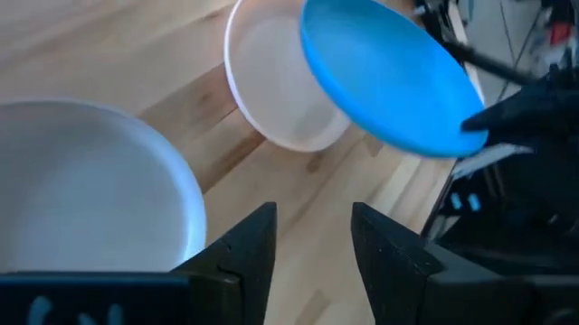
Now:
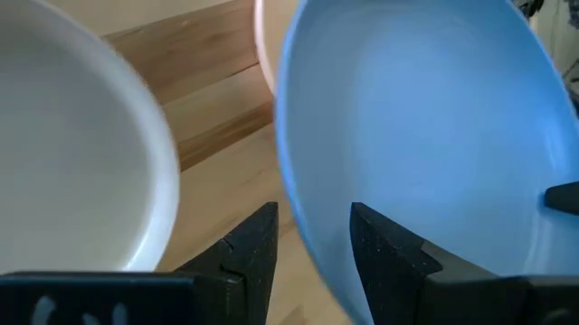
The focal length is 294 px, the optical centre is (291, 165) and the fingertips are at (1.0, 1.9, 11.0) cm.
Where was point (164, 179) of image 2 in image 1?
[191, 202]
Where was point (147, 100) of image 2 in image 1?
[170, 150]
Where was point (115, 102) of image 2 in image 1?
[149, 156]
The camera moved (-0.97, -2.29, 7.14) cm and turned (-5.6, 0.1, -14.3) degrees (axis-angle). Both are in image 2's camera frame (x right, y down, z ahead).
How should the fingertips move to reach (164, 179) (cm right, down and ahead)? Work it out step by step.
Same point in image 1: (191, 202)
Lens distortion: small
Without the rotation = (191, 202) rotated by (5.6, -0.1, 14.3) degrees = (188, 148)
Shift in y = 148 − 179 = -31 px
Pixels from centre = 148 − 165 = -17 px
Depth = (focal length × move down − pixels from centre × move ahead) ÷ shift = (294 × (-2.29) − (-17) × 7.14) ÷ (-31) = (-673.26 − (-121.38)) ÷ (-31) = -551.88 ÷ (-31) = 17.8 cm
Right of the camera = (x − centre x) × depth ÷ focal length = (164 − 291) × 17.8 ÷ 294 = -7.7 cm
Down from the camera = (y − centre y) × depth ÷ focal length = (179 − 165) × 17.8 ÷ 294 = 0.8 cm
From the fingertips = (right, down, depth) − fingertips = (-7.7, 0.8, 17.8) − (1.0, 1.9, 11.0) = (-8.7, -1.1, 6.8) cm
Is that point where the fingertips would close? no
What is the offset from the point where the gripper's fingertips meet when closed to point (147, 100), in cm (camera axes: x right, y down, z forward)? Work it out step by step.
Same point in image 1: (170, 150)
Lens distortion: small
Without the rotation = (170, 150) rotated by (5.6, -0.1, 14.3) degrees = (179, 91)
Shift in x = 179 − 147 = 32 px
Pixels from centre = 179 − 291 = -112 px
Depth = (focal length × move right − pixels from centre × move ahead) ÷ shift = (294 × (-0.97) − (-112) × 7.14) ÷ 32 = (-285.18 − (-799.68)) ÷ 32 = 514.5 ÷ 32 = 16.1 cm
Right of the camera = (x − centre x) × depth ÷ focal length = (147 − 291) × 16.1 ÷ 294 = -7.9 cm
Down from the camera = (y − centre y) × depth ÷ focal length = (100 − 165) × 16.1 ÷ 294 = -3.6 cm
From the fingertips = (right, down, depth) − fingertips = (-7.9, -3.6, 16.1) − (1.0, 1.9, 11.0) = (-8.9, -5.5, 5.1) cm
Is that point where the fingertips would close? no
